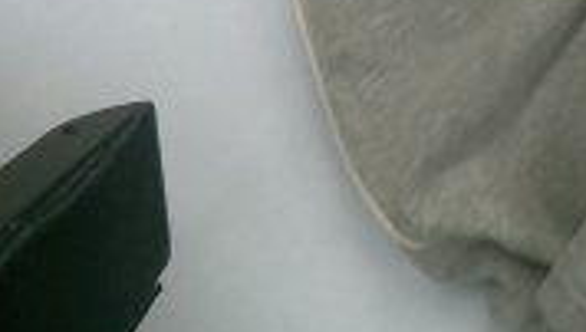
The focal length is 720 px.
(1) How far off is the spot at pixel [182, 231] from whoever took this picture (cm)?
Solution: 27 cm
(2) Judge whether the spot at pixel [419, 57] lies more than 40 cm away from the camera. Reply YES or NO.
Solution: NO
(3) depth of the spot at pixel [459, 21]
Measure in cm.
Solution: 22 cm
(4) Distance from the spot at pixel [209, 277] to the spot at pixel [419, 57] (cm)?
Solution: 11 cm
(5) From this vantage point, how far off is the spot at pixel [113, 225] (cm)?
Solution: 8 cm
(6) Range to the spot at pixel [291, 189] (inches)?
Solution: 10 in
